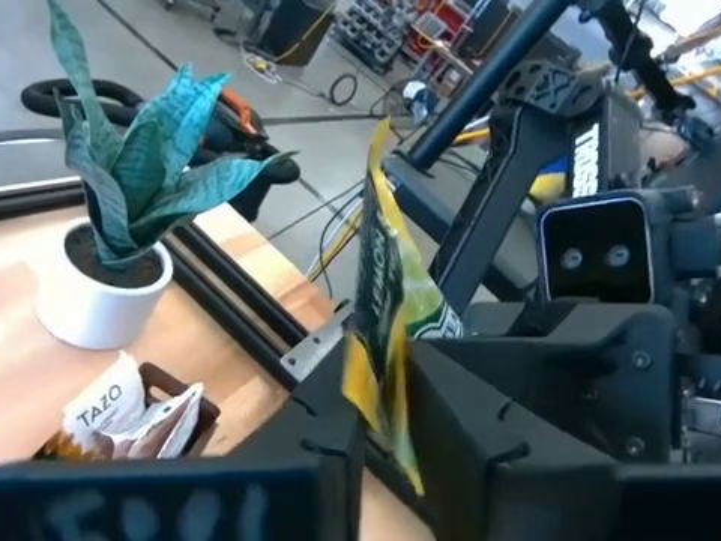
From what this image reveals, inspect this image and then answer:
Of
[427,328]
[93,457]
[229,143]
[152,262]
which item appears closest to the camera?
[427,328]

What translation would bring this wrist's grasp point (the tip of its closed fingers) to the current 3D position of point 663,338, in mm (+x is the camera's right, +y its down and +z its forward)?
(79, -1, 30)

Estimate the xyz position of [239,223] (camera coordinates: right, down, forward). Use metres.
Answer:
(-0.170, -0.066, 0.680)

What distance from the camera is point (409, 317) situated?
4.59 inches

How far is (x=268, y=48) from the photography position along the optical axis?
13.602ft

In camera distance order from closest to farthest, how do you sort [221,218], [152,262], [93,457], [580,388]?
[580,388] < [93,457] < [152,262] < [221,218]

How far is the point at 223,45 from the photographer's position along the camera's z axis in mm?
3926

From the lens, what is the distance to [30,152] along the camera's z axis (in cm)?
183.4

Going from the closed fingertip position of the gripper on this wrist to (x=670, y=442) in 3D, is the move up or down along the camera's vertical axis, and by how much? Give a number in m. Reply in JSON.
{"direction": "down", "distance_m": 0.027}

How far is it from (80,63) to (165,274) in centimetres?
17.7

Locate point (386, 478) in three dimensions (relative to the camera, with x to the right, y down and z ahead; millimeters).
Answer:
(26, 210, 489)

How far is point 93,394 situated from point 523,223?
827mm

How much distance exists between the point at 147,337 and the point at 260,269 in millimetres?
196

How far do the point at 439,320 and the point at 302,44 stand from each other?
4.512 metres

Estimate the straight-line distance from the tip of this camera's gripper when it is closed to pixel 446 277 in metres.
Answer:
0.331

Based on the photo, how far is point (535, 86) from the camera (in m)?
0.416

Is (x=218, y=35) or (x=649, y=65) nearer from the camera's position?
(x=649, y=65)

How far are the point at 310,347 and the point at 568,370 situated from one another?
41.7 centimetres

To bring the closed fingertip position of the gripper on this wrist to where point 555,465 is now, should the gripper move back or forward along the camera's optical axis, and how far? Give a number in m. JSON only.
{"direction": "back", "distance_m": 0.052}

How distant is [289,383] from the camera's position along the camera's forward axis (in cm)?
50.3

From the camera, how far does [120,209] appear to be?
1.087ft

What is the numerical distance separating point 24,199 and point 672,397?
0.541m

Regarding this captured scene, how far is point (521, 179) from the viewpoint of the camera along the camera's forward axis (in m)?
0.438

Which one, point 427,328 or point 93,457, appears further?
point 93,457

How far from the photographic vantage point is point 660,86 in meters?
0.829

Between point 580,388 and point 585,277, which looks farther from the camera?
point 585,277

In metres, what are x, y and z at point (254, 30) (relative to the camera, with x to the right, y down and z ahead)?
(-0.902, -2.032, 4.100)
